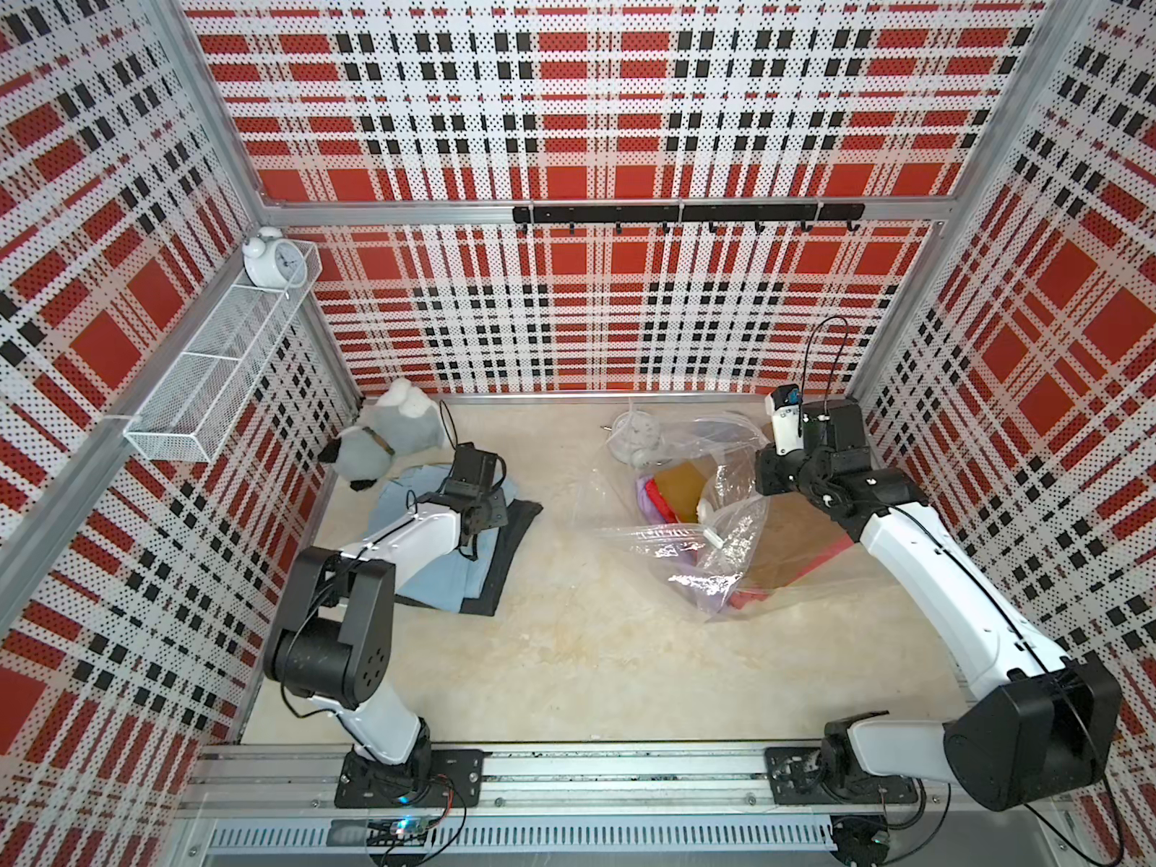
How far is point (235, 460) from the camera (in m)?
0.869
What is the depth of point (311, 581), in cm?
48.4
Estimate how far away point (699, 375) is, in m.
1.272
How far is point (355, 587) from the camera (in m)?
0.478
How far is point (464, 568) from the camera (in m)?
0.896
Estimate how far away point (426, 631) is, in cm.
89.1
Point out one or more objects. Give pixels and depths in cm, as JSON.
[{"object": "white wire mesh shelf", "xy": [191, 415], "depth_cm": 69.8}, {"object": "white alarm clock on shelf", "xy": [272, 261], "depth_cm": 81.1}]
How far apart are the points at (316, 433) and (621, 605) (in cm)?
73.1
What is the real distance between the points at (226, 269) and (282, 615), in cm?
63.0
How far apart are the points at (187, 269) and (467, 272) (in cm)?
44.7
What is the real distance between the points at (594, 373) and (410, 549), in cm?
78.8
